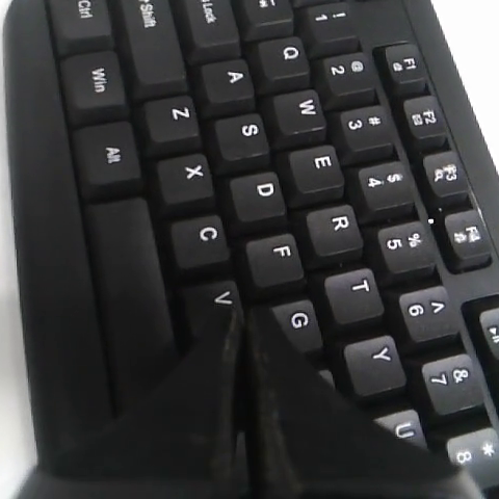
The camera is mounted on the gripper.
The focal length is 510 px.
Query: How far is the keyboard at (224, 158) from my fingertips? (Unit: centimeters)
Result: Approx. 6.1 cm
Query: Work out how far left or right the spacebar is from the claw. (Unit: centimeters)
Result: Left by 2.7 cm
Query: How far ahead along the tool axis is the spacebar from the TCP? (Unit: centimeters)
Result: Approx. 1.6 cm
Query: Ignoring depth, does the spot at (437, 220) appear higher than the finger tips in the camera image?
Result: Yes
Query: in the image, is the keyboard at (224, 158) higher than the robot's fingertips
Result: Yes
